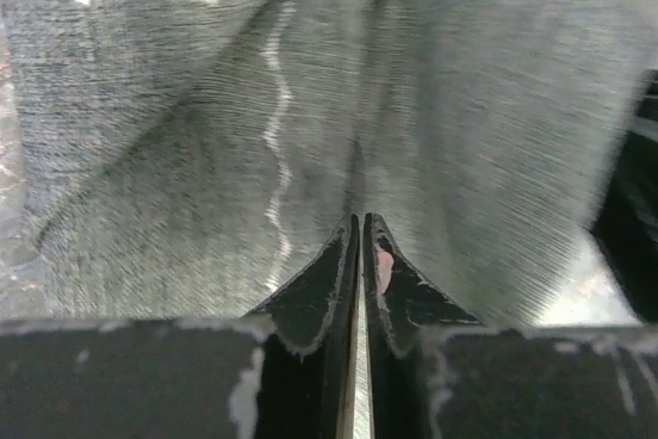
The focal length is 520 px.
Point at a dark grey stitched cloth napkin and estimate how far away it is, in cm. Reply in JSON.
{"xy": [304, 54], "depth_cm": 13.4}
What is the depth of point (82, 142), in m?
0.117
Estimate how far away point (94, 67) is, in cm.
11.2
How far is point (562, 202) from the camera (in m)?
0.127
